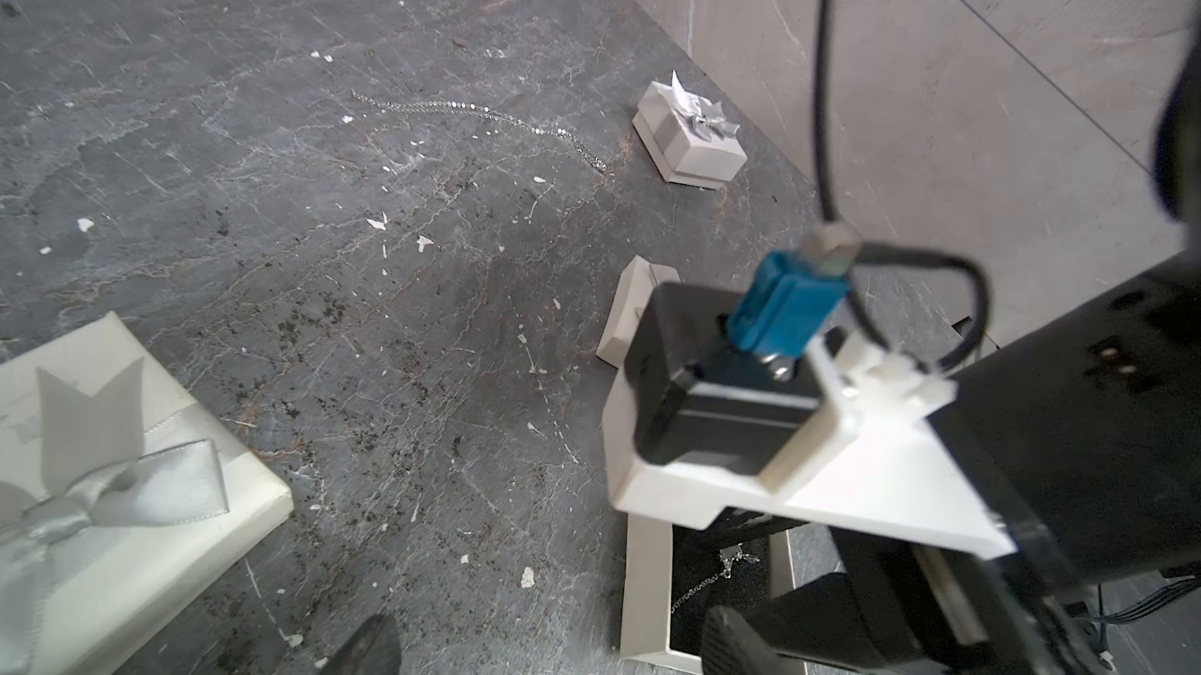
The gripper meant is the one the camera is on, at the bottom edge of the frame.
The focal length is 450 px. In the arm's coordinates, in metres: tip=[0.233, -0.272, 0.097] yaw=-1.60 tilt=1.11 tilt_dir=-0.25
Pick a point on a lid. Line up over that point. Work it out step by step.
Lid: at (46, 490)
Where the gripper would land: (455, 673)
Error right in the picture ≈ -0.114 m
Error up in the picture ≈ 0.032 m
Picture right, in the arm's axes = (cos(yaw), sin(yaw)) = (cos(-1.60), sin(-1.60)) = (-0.029, -1.000)
Picture up, in the arm's axes = (-sin(yaw), cos(yaw)) = (1.000, -0.029)
Move = error right × picture right + error up × picture up = -0.114 × (-0.029, -1.000) + 0.032 × (1.000, -0.029) = (0.035, 0.113) m
New position = tip + move = (0.233, -0.272) + (0.035, 0.113) = (0.268, -0.159) m
Length of the move = √(0.035² + 0.113²) = 0.118 m
Lined up to begin with (within 0.02 m)? 0.118 ≥ 0.02, so no
